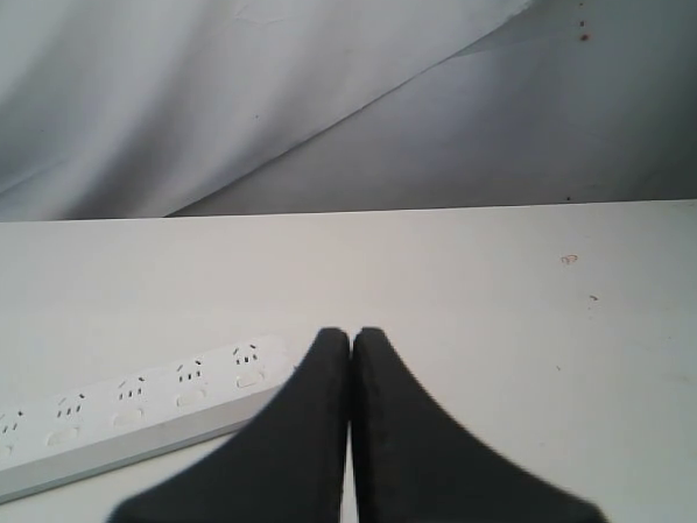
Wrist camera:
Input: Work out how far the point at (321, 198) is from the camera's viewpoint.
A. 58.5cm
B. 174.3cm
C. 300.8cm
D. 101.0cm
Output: D. 101.0cm
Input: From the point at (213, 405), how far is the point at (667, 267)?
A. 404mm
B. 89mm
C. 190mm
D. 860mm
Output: A. 404mm
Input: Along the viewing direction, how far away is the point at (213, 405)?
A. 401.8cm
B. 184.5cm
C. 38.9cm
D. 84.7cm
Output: C. 38.9cm
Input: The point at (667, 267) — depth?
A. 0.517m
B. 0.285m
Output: A. 0.517m
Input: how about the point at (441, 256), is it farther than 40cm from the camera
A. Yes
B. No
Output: A. Yes
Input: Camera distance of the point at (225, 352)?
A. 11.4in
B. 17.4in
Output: B. 17.4in
